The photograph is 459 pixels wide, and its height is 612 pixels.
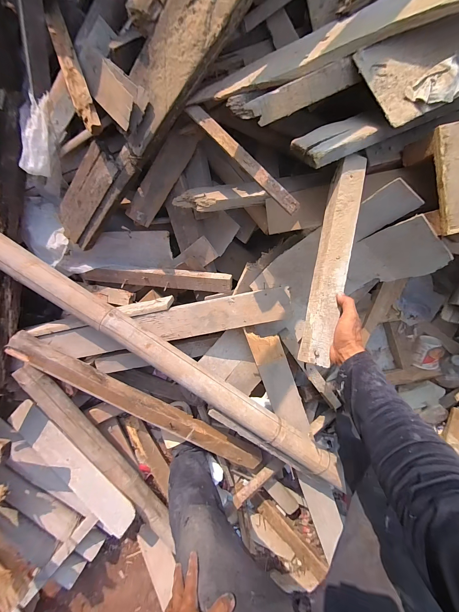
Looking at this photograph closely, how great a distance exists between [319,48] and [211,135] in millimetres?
254

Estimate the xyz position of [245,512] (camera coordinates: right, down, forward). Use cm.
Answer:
(7.0, 88.3, 106.7)

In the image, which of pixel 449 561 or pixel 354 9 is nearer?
pixel 449 561

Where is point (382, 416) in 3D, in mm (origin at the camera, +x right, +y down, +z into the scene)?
(223, 160, 364)

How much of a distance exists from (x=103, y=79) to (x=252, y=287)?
2.138 ft

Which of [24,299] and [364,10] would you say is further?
[24,299]

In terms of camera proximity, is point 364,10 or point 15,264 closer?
point 364,10

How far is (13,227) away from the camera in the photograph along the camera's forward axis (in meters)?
0.778

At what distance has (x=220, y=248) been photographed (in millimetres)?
853

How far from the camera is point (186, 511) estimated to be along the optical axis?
2.037 ft

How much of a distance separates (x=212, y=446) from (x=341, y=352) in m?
0.693

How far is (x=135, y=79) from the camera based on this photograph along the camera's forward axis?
0.571 m

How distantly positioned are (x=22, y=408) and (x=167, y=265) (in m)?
0.804

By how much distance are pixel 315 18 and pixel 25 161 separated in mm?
777

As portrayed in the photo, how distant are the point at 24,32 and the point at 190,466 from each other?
136.2 cm

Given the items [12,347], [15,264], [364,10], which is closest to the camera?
[364,10]

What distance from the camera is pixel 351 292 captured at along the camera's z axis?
788 millimetres

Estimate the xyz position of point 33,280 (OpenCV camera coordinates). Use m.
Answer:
(-0.529, -0.068, 0.676)

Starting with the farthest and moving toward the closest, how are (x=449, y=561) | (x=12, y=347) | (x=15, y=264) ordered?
(x=12, y=347)
(x=15, y=264)
(x=449, y=561)

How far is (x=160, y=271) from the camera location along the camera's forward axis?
0.840m

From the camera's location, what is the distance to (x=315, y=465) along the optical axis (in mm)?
762

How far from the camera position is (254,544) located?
110.0 centimetres

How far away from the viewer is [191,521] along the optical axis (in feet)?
1.916
